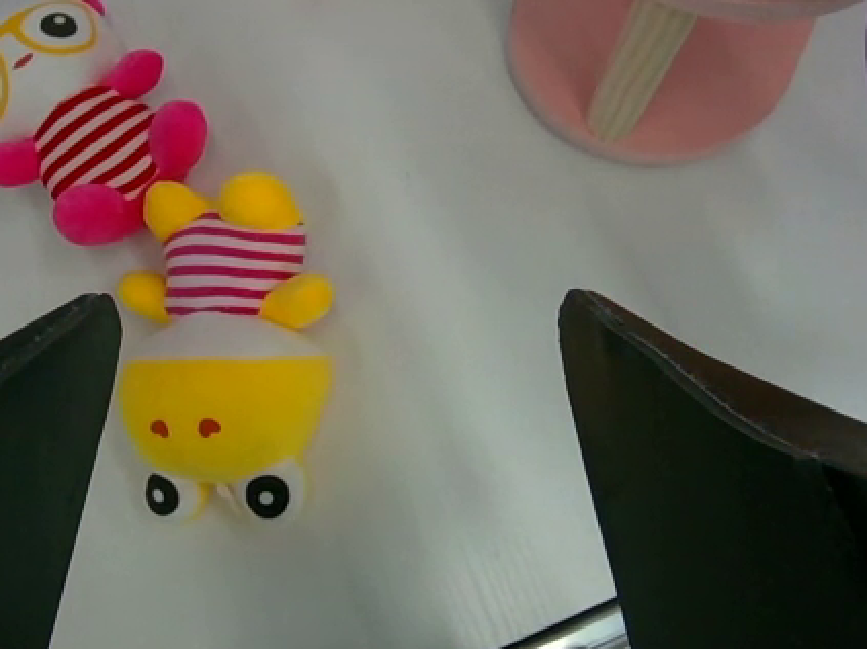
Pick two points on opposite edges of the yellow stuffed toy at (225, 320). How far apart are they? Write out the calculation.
Real span ≈ 17.1 cm
Opposite edges: (225, 185), (225, 494)
Span in pixels = 494 − 185 = 309 px
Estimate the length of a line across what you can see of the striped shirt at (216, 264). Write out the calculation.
Real span ≈ 7.9 cm
Opposite edges: (167, 264), (302, 264)
Span in pixels = 302 − 167 = 135 px
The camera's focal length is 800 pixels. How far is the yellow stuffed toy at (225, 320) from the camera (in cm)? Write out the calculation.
Depth = focal length × real span / span in pixels = 800 × 17.1 / 309 = 44.3 cm
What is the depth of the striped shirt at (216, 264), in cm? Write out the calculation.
Depth = focal length × real span / span in pixels = 800 × 7.9 / 135 = 46.8 cm
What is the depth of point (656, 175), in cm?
50.3
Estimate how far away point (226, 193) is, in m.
0.46
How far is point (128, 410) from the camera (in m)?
0.43
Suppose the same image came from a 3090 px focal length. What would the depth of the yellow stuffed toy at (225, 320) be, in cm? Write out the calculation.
Depth = focal length × real span / span in pixels = 3090 × 17.1 / 309 = 171.0 cm
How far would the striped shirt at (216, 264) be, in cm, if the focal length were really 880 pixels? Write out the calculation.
Depth = focal length × real span / span in pixels = 880 × 7.9 / 135 = 51.5 cm
